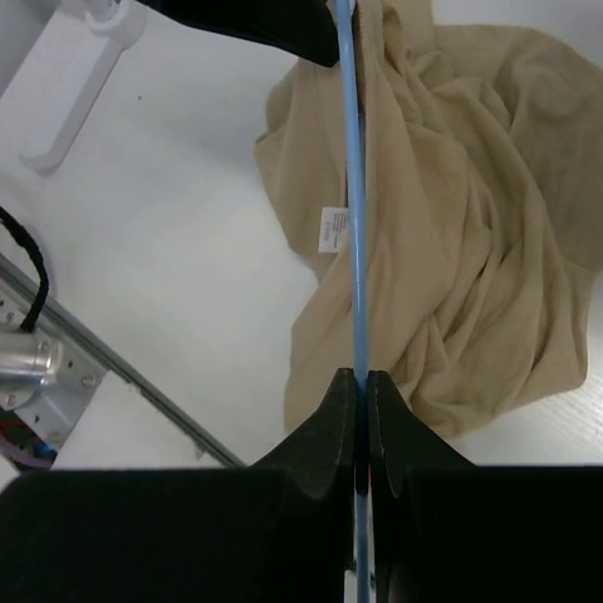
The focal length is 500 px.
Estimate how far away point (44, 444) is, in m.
0.449
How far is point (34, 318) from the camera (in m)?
0.468
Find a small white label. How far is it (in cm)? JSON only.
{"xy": [333, 233], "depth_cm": 36.9}
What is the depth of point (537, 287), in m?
0.325
